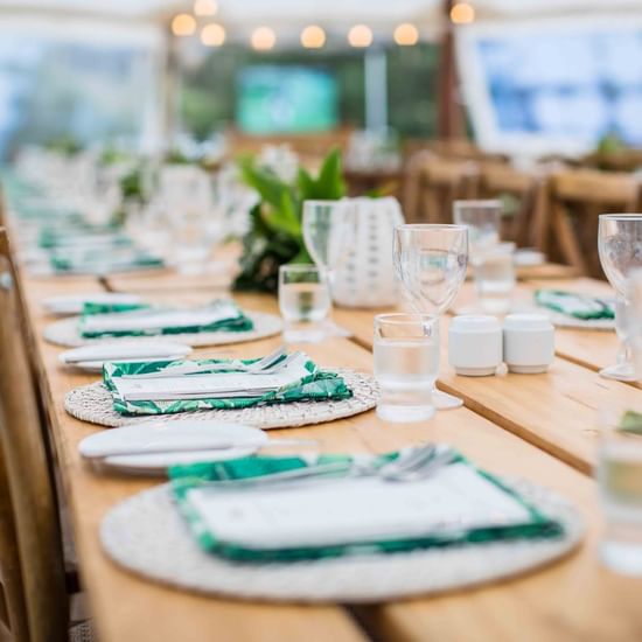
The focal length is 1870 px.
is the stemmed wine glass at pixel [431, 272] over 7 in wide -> No.
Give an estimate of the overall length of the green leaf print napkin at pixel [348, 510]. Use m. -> 0.292 m end to end.
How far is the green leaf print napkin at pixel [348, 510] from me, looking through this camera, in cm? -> That's 142.1 cm.
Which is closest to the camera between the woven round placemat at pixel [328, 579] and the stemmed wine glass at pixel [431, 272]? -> The woven round placemat, by the look of it.
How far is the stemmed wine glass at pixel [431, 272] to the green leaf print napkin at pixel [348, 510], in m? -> My estimate is 0.577 m.
